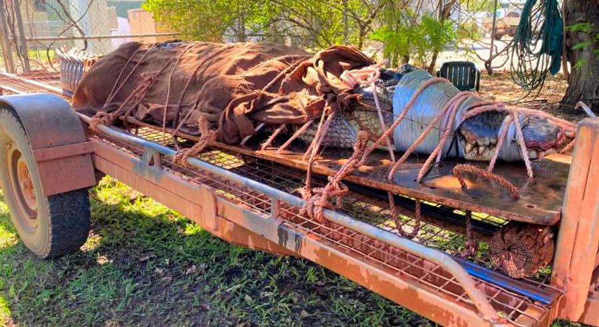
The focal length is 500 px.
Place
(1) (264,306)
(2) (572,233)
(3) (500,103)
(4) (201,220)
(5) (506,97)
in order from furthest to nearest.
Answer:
1. (5) (506,97)
2. (1) (264,306)
3. (4) (201,220)
4. (3) (500,103)
5. (2) (572,233)

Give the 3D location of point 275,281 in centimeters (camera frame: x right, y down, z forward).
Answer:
(-16, 76, 322)

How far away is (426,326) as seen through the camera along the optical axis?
2.76m

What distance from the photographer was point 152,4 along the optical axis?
9086mm

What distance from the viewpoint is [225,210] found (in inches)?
91.8

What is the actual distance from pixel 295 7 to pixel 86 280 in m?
6.89

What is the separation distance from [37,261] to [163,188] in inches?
60.2

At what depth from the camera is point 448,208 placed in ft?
8.46

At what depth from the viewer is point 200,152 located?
2887 millimetres

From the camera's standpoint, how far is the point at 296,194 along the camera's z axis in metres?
2.57

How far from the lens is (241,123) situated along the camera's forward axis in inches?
104

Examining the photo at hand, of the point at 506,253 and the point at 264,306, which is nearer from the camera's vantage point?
the point at 506,253

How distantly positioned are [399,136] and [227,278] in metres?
1.60

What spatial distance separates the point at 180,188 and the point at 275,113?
635 mm

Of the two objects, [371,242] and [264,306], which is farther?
[264,306]

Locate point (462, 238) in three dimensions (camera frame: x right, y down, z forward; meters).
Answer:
(0.97, 0.45, 2.97)

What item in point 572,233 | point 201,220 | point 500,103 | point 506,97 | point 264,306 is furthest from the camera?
point 506,97

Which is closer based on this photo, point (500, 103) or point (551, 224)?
point (551, 224)

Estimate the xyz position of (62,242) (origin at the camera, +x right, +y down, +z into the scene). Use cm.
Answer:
(-161, 54, 336)

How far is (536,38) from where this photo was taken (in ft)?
23.0

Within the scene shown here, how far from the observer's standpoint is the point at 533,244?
5.46 feet

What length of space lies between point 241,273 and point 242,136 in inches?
43.3

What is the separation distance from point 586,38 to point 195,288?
656 cm
